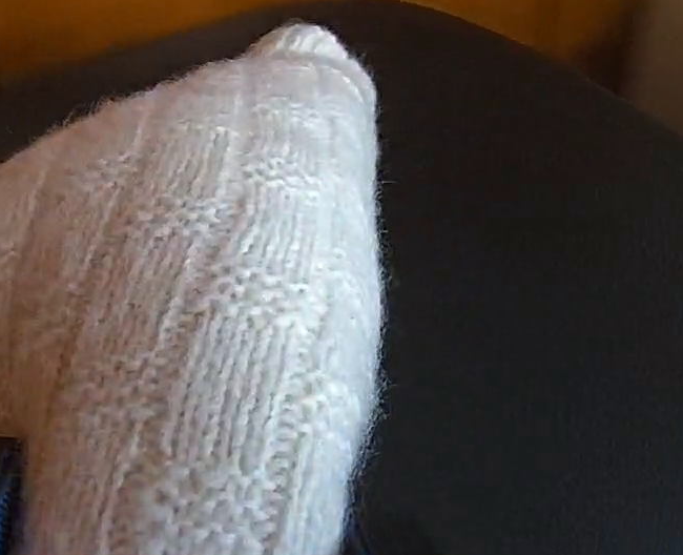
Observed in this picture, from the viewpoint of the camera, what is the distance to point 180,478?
0.312ft

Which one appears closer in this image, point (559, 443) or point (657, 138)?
point (559, 443)

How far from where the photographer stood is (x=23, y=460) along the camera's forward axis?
4.05 inches

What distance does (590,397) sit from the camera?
264 millimetres

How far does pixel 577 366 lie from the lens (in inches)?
10.90

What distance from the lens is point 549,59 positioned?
50.0 cm

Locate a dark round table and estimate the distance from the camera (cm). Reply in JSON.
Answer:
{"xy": [654, 386], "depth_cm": 26.8}

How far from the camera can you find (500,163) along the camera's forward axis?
0.385 m

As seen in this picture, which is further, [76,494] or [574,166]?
[574,166]

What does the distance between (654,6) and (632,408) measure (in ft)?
3.655

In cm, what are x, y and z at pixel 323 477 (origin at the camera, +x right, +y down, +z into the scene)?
(-0.2, 3.2, 10.1)

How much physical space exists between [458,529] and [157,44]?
46.6 cm

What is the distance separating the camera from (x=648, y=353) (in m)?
0.282

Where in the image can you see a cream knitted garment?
(170, 323)

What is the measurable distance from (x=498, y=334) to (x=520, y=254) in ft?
0.186

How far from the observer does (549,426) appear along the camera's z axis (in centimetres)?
25.5

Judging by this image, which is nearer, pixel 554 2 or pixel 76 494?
pixel 76 494

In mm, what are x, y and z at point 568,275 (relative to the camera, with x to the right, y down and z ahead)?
(117, -1, 317)

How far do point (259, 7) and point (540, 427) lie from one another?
48.2 cm
